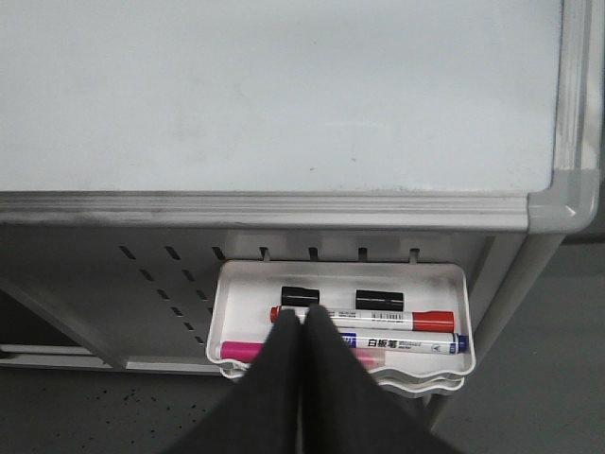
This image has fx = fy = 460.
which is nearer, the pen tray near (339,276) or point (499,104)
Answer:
Point (499,104) is the nearer one.
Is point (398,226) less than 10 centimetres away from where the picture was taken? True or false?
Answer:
false
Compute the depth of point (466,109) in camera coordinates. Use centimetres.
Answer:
22.5 centimetres or so.
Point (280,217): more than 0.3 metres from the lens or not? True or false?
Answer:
false
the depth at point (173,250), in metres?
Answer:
The camera is 0.387 metres from point (173,250).
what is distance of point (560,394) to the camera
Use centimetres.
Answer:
Point (560,394) sits about 95.1 centimetres away.
